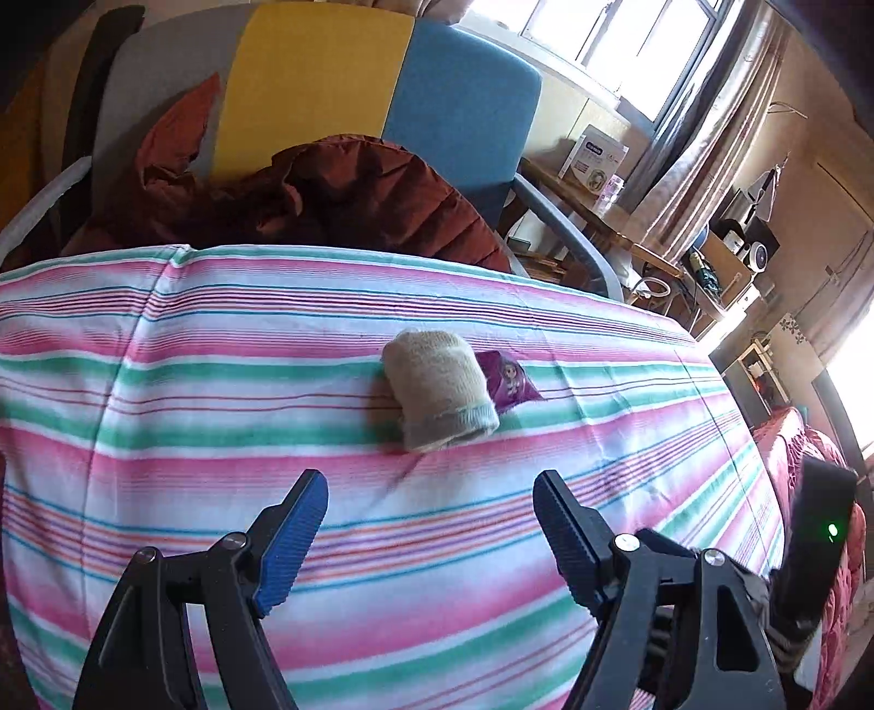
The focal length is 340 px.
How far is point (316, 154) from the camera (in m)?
0.336
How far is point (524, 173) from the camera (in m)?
0.996
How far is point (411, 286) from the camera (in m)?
0.291
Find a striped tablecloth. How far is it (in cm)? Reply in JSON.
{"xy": [218, 437], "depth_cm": 15.5}
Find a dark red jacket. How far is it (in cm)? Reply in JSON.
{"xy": [338, 196], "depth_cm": 39.1}
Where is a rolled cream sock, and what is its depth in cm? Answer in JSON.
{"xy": [437, 390], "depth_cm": 18.3}
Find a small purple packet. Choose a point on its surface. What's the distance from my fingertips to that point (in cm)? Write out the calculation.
Where the fingertips would meet: at (428, 468), depth ≈ 13.1 cm
Small purple packet: at (511, 380), depth ≈ 21.9 cm
Ahead = object depth - fingertip depth = 21.9 - 13.1 = 8.8 cm
Right of the fingertips ≈ 5.4 cm
Down from the fingertips ≈ -3.5 cm
Distance = √(ahead² + right² + down²) = √(8.8² + 5.4² + (-3.5)²) = 10.9 cm
